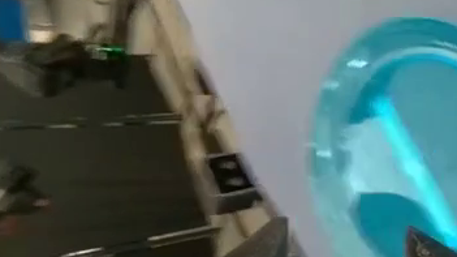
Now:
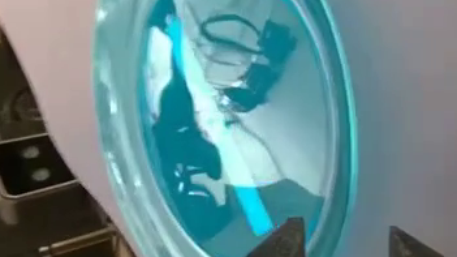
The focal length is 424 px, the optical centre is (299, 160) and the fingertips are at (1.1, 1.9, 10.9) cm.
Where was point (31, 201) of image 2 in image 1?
[229, 199]
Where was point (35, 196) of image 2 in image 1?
[233, 195]
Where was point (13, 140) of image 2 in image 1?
[219, 155]
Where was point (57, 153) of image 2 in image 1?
[241, 166]
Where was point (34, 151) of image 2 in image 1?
[233, 164]
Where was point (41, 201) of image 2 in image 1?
[234, 200]
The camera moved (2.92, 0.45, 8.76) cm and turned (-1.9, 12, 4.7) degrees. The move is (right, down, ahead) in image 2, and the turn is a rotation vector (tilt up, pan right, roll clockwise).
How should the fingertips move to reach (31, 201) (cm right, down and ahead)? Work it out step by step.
In image 1: (229, 199)
Lens distortion: small
Without the rotation = (229, 199) rotated by (1.9, -12, -4.7) degrees = (137, 196)
Disparity in x = 137 - 31 = 106 px
Pixels from centre = 137 - 299 = -162 px
Depth = (focal length * move right - pixels from centre * move ahead) / disparity = (424 * 2.92 - (-162) * 8.76) / 106 = (1238.08 - (-1419.12)) / 106 = 2657.2 / 106 = 25.1 cm
Right of the camera ~ -16.0 cm
Down from the camera ~ 2.5 cm
From the fingertips = (right, down, depth) - fingertips = (-16.0, 2.5, 25.1) - (1.1, 1.9, 10.9) = (-17.1, 0.6, 14.2) cm
Between the fingers? no
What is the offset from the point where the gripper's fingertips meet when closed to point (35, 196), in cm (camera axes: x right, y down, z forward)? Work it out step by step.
In image 1: (233, 195)
Lens distortion: small
Without the rotation = (233, 195) rotated by (1.9, -12, -4.7) degrees = (141, 192)
Disparity in x = 141 - 35 = 106 px
Pixels from centre = 141 - 299 = -158 px
Depth = (focal length * move right - pixels from centre * move ahead) / disparity = (424 * 2.92 - (-158) * 8.76) / 106 = (1238.08 - (-1384.08)) / 106 = 2622.16 / 106 = 24.7 cm
Right of the camera = (x - centre x) * depth / focal length = (35 - 299) * 24.7 / 424 = -15.4 cm
Down from the camera = (y - centre y) * depth / focal length = (196 - 160) * 24.7 / 424 = 2.1 cm
From the fingertips = (right, down, depth) - fingertips = (-15.4, 2.1, 24.7) - (1.1, 1.9, 10.9) = (-16.5, 0.2, 13.8) cm
Between the fingers? no
